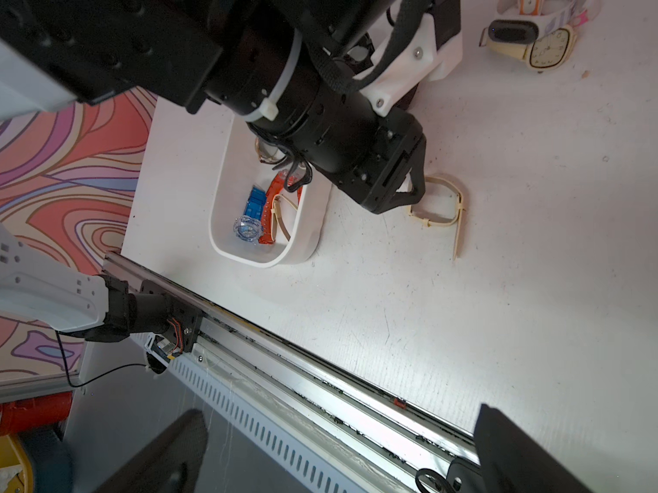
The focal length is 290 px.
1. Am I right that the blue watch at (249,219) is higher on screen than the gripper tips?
Yep.
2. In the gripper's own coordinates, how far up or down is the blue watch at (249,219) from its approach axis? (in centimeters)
down 4.5
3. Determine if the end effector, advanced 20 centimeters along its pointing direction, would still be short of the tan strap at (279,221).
Yep.
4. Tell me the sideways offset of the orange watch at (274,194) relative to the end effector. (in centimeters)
left 10.7
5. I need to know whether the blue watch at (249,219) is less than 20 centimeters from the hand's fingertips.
Nope.
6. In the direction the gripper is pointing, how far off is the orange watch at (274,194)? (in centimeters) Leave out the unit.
34.9
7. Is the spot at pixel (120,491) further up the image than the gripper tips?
Nope.
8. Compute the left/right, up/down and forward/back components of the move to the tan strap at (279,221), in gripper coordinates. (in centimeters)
left 9.8, then down 5.1, then forward 32.3
